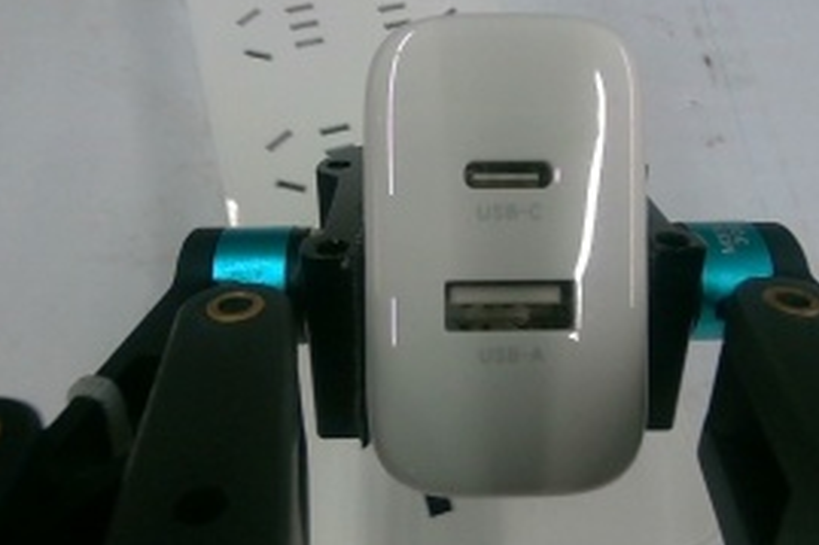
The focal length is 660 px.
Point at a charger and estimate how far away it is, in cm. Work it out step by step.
Location: (503, 275)
Edges: (503, 495), (509, 14)
Size in pixels = √((509 − 503)² + (495 − 14)²) = 481 px
True size ≈ 5.7 cm
Depth = focal length × true size / size in pixels = 660 × 5.7 / 481 = 7.8 cm
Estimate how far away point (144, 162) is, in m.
0.20
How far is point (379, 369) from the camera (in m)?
0.08
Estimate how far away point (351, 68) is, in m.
0.18
